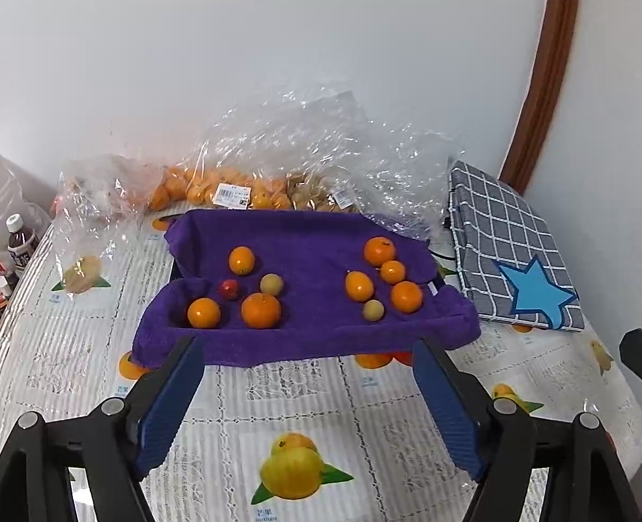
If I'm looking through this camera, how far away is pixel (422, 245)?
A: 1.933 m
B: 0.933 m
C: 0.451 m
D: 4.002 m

C

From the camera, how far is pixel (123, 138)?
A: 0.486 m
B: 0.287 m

A

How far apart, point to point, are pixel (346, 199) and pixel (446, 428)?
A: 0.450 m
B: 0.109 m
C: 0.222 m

A

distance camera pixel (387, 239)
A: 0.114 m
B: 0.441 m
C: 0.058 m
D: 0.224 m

B

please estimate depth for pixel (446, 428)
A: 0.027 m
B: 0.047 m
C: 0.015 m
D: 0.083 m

D

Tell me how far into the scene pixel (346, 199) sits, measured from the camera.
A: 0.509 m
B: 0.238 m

A

